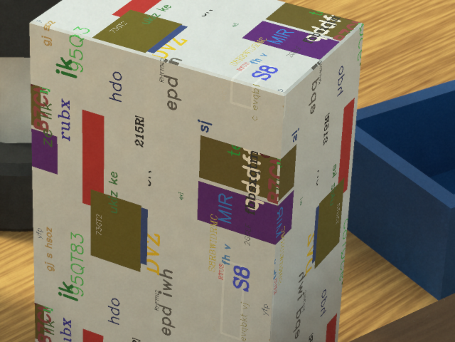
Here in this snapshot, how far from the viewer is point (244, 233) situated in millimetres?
665

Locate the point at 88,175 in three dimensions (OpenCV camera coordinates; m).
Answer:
(-0.051, 0.002, 0.688)

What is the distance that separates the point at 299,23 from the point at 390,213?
0.160 meters

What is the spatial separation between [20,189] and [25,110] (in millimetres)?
35

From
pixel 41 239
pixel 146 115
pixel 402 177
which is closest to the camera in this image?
pixel 146 115

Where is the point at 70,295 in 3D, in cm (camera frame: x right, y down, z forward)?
(-6.0, 4.7, 72.0)

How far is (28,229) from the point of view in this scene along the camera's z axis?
83.0 centimetres

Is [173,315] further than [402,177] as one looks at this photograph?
No

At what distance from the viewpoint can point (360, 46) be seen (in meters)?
0.681

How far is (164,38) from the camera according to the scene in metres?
0.661

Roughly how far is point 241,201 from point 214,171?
14 mm

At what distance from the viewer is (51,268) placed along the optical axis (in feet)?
2.358

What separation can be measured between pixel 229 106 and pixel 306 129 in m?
0.031

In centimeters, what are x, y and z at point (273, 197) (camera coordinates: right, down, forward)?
(1.6, 0.9, 65.1)

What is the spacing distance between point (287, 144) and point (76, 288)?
0.119 meters

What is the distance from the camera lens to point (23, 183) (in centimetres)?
81.5

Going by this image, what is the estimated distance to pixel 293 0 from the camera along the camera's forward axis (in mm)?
1043

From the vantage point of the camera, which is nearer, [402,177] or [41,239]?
[41,239]

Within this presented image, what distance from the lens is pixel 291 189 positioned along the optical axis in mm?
660

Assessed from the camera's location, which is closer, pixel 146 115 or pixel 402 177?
pixel 146 115

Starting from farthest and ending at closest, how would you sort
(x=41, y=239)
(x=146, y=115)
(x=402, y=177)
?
1. (x=402, y=177)
2. (x=41, y=239)
3. (x=146, y=115)

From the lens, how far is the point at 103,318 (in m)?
0.717

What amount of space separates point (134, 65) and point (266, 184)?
0.202 ft
